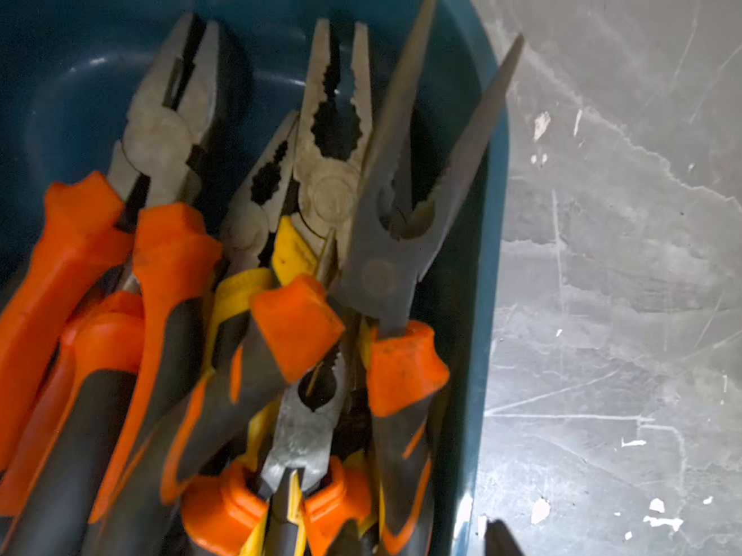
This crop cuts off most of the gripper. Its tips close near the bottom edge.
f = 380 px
[request] How much should the claw move across and up or down to aim at the pliers at (x=138, y=360)?
[1] right 85 mm, down 28 mm [2] left 85 mm, down 28 mm [3] left 85 mm, up 28 mm [4] right 85 mm, up 28 mm
[reply] 3
[request] Would you need to slide right to line up with the dark teal storage box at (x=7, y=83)?
[1] Yes [2] No
[reply] 2
[request] find the forward offset of the pliers at (x=138, y=360) from the fingertips along the approach axis
[1] 36 mm [2] 58 mm
[reply] 1
